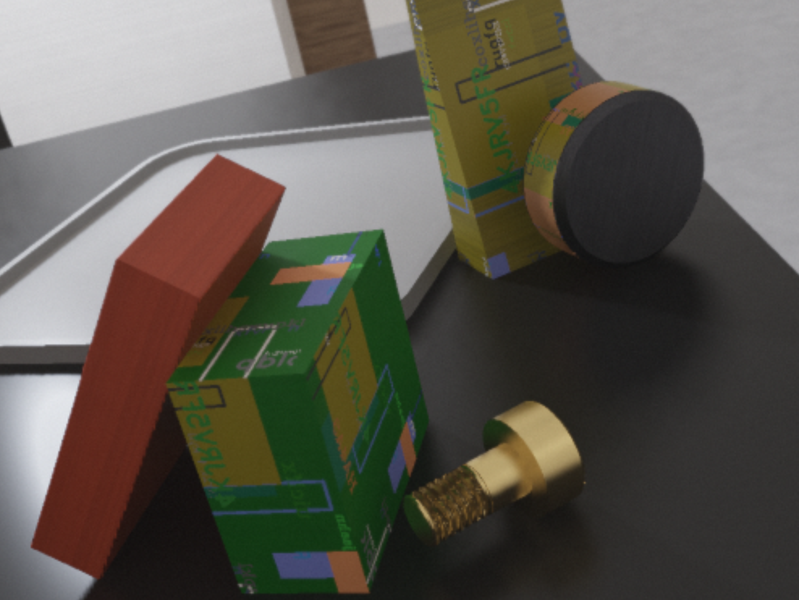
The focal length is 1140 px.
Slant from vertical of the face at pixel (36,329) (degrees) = 90
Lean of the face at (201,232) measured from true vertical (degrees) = 55
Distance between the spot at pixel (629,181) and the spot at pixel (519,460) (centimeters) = 19.5
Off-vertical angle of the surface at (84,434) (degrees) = 0
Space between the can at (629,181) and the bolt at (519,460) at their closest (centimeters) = 14.2
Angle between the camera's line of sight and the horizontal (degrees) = 25
